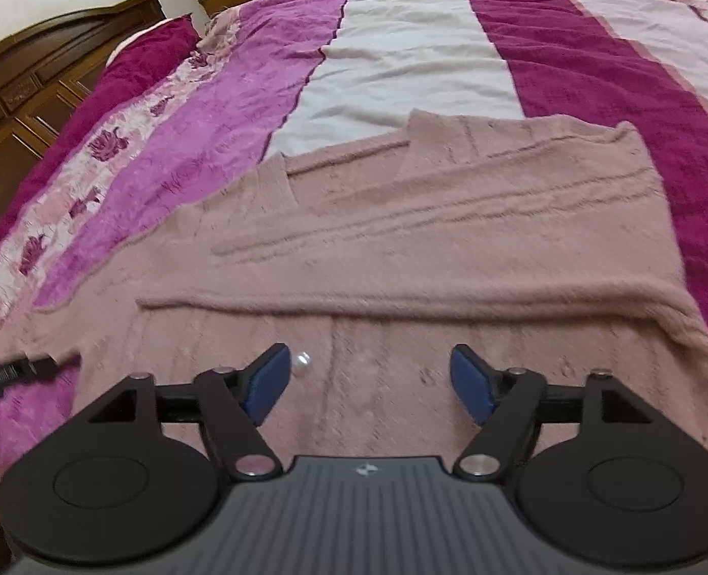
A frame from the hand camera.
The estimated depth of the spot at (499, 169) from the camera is 10 in.
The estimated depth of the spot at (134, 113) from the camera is 33 in.
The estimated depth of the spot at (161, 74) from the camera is 38 in.
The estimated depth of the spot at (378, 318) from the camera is 8 in.
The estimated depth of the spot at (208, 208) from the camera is 15 in.
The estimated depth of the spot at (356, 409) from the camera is 7 in.
